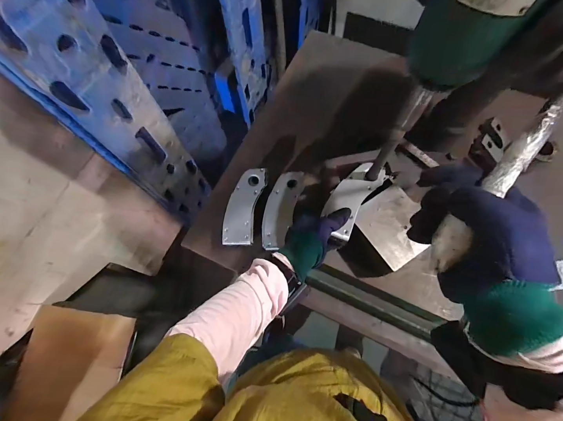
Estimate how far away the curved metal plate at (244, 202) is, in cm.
59.1
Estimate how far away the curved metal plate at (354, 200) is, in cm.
50.8
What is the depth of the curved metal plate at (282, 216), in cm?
58.9
